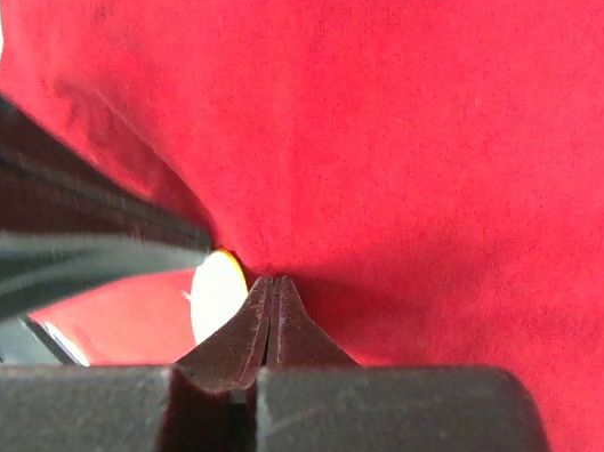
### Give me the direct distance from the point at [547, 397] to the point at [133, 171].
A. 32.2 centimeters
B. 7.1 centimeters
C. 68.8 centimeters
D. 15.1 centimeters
D

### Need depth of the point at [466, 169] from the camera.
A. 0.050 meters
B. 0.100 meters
B

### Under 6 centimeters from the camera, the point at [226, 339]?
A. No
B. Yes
A

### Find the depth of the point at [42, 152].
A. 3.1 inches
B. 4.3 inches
B

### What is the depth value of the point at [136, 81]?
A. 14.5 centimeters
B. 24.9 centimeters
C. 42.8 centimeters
A

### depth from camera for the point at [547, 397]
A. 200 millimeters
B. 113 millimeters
B

